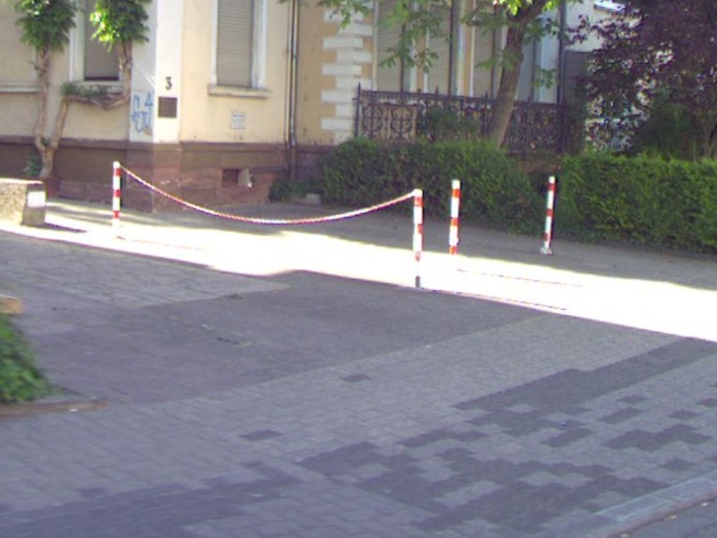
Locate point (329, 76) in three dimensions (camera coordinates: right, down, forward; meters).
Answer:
(-0.50, -3.08, 18.14)

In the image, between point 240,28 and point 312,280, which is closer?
point 312,280

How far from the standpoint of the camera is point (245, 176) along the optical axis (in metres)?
17.8

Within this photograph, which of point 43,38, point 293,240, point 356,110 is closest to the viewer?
point 293,240

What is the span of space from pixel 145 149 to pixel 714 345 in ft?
30.8

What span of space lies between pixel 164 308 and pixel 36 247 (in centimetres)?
352

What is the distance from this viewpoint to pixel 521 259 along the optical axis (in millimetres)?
12939

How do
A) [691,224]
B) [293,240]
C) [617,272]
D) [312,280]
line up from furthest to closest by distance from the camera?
[691,224]
[293,240]
[617,272]
[312,280]

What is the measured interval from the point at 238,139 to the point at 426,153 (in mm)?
3112

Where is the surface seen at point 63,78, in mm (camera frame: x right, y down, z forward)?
(-4744, -2922, 16987)

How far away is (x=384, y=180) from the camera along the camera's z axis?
16.9m

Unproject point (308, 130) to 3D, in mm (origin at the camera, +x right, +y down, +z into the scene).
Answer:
(-859, -2240, 18462)

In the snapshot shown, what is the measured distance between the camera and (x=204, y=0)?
16.5m

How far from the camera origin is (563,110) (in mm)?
21061

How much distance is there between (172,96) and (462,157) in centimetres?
430

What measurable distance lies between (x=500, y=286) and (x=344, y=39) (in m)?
8.17

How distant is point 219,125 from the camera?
1708 cm

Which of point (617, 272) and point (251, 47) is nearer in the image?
point (617, 272)

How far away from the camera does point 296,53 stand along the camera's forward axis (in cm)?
1831

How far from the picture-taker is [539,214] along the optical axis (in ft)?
51.2

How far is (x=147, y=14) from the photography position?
1571 centimetres

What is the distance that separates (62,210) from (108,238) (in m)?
2.89
